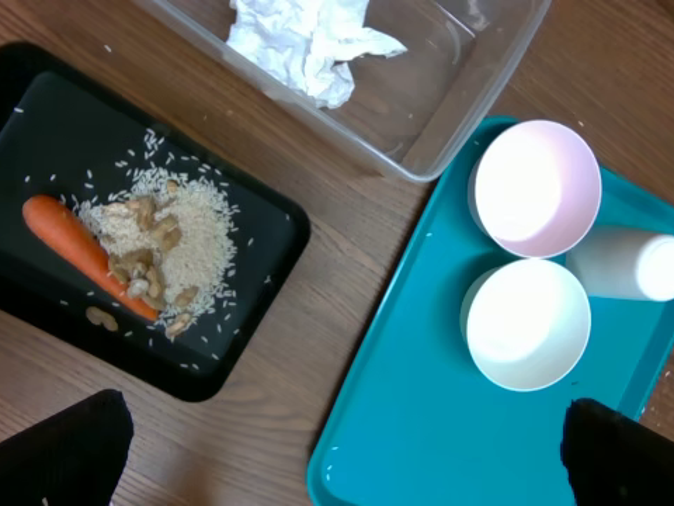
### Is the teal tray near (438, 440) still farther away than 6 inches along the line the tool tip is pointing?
yes

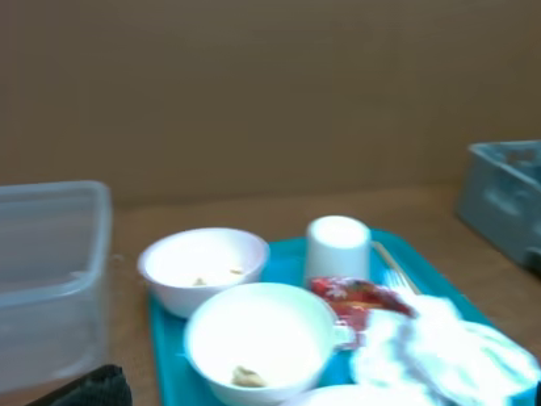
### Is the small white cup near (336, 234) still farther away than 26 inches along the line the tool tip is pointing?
no

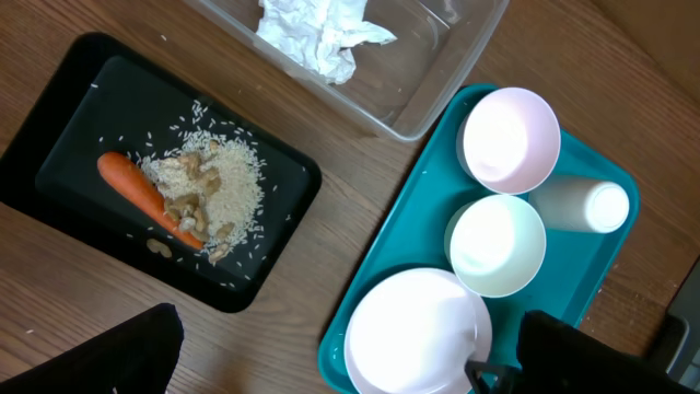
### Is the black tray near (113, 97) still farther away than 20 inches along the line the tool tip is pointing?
no

